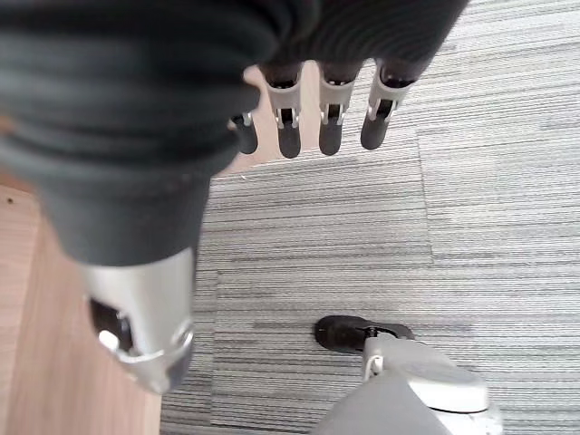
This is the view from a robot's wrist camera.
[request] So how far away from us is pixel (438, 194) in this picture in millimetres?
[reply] 546
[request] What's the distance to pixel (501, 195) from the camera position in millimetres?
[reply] 524
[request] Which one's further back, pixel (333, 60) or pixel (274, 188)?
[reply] pixel (274, 188)
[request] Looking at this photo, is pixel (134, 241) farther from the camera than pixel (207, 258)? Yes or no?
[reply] No.
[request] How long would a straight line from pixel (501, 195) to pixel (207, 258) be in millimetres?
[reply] 580
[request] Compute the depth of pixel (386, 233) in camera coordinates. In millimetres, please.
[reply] 550
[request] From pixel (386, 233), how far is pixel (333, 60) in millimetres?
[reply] 514
